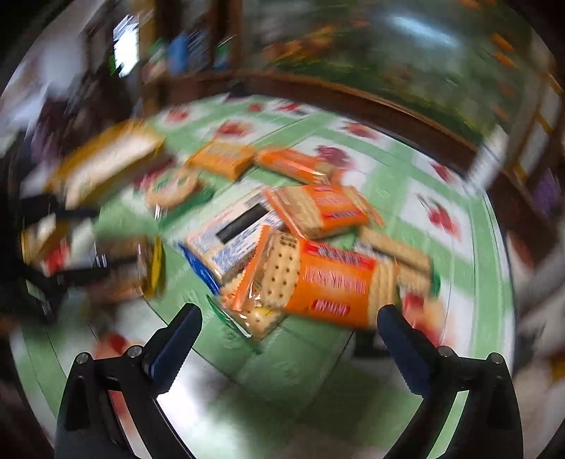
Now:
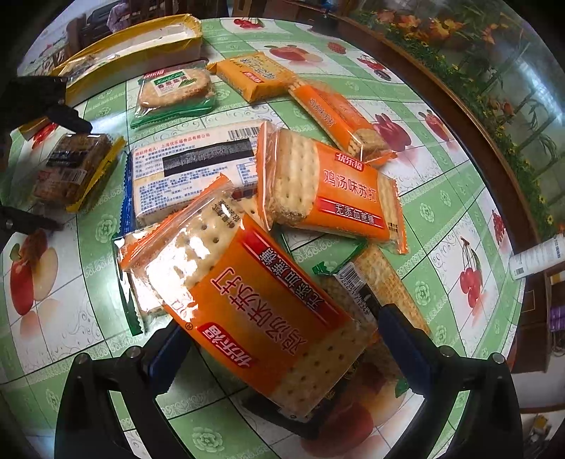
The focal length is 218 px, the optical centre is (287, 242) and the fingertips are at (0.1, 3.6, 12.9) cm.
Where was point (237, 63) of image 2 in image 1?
[206, 155]
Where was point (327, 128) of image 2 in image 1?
[296, 175]
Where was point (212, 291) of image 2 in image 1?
[307, 284]
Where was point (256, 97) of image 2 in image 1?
[238, 175]
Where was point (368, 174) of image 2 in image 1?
[336, 189]
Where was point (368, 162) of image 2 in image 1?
[332, 183]
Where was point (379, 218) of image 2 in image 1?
[357, 211]
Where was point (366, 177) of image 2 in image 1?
[336, 191]
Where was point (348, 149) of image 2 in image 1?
[315, 182]
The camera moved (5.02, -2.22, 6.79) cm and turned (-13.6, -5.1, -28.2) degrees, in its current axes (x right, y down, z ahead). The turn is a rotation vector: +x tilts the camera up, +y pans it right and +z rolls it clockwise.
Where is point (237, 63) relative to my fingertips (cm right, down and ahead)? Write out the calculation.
Same point in image 1: (206, 155)
Lens distortion: too large to triangulate
Estimated depth ≈ 17.3 cm
Right of the camera ≈ -5.5 cm
Down from the camera ≈ -19.6 cm
Offset = (right, down, depth) - fingertips = (-5.5, -19.6, 17.3) - (0.1, 3.6, 12.9) = (-5.6, -23.2, 4.4) cm
Is that point where the fingertips would close? no
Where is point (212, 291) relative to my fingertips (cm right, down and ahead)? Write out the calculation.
Same point in image 1: (307, 284)
Lens distortion: small
Without the rotation = (307, 284) rotated by (13.6, 5.1, 28.2) degrees = (316, 243)
Parallax in x = 316 - 212 = 104 px
Pixels from centre = 316 - 287 = 29 px
Depth = (focal length * move right - pixels from centre * move ahead) / parallax = (218 * 5.02 - 29 * 6.79) / 104 = (1094.36 - 196.91) / 104 = 897.45 / 104 = 8.6 cm
Right of the camera ≈ -3.1 cm
Down from the camera ≈ 2.1 cm
Offset = (right, down, depth) - fingertips = (-3.1, 2.1, 8.6) - (0.1, 3.6, 12.9) = (-3.2, -1.5, -4.3) cm
Is that point where the fingertips would close? no
